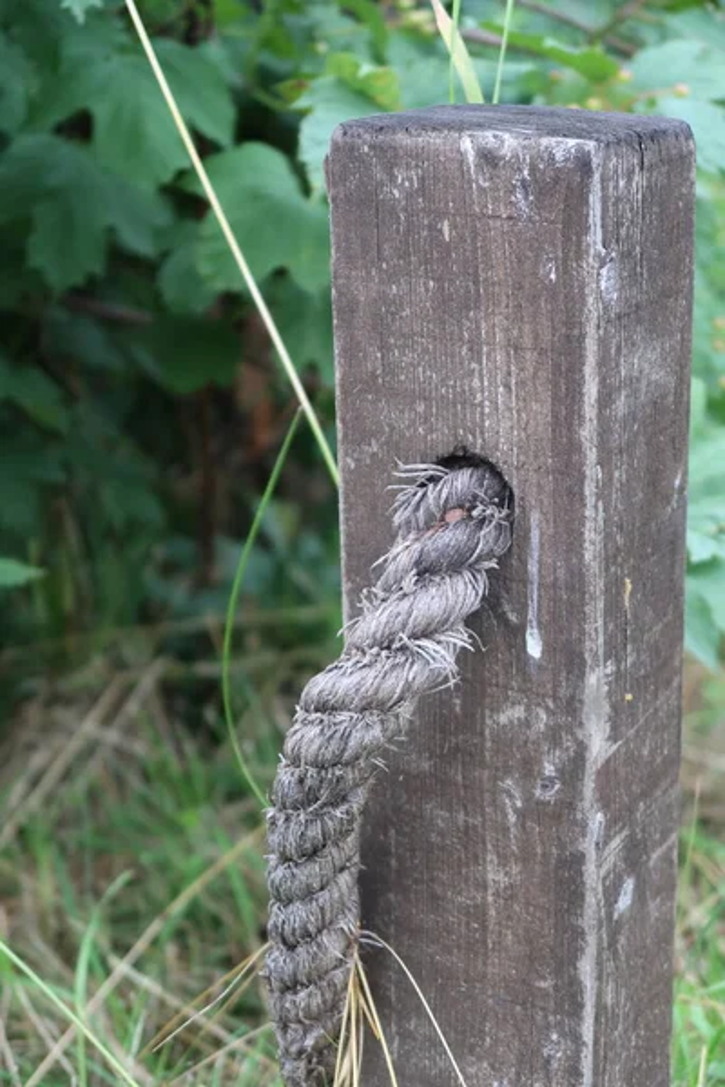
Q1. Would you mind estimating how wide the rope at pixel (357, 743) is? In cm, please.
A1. Looks like 3.4 centimeters.

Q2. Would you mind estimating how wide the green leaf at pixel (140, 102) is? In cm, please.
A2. Looks like 9.8 centimeters.

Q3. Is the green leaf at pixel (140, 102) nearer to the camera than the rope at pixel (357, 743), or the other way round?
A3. It's the rope.

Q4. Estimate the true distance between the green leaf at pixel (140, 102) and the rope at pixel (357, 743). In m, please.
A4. That's roughly 0.483 meters.

